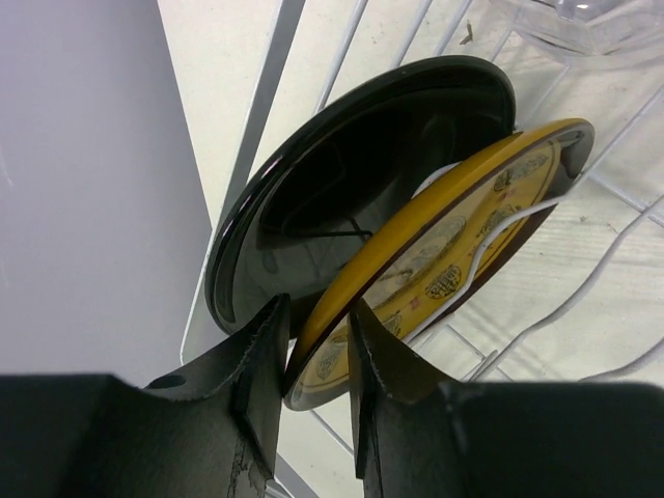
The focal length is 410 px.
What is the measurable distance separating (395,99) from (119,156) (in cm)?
29.1

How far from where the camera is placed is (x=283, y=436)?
42.8cm

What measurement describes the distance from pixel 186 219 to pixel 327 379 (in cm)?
27.2

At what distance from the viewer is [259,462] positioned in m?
0.08

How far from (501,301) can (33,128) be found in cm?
33.6

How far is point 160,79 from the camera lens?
35.4 centimetres

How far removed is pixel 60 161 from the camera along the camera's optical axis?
0.30m

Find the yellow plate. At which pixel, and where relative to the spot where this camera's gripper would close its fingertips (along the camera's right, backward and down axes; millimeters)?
(446, 259), offset (57, -34, -21)

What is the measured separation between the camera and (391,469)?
6.0 cm

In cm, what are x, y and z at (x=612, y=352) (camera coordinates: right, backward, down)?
(14.2, -20.7, 5.2)

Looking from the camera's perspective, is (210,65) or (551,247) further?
(210,65)

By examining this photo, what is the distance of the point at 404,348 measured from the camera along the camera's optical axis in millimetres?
92

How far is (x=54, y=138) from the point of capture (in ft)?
0.97

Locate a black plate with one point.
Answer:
(342, 187)

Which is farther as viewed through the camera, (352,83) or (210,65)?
(210,65)

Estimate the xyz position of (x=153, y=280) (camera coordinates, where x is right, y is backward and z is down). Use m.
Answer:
(-0.171, -0.371, 0.026)

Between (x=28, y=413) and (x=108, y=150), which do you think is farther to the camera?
(x=108, y=150)

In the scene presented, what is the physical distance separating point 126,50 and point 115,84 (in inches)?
1.20

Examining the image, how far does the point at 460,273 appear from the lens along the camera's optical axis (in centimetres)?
19.3
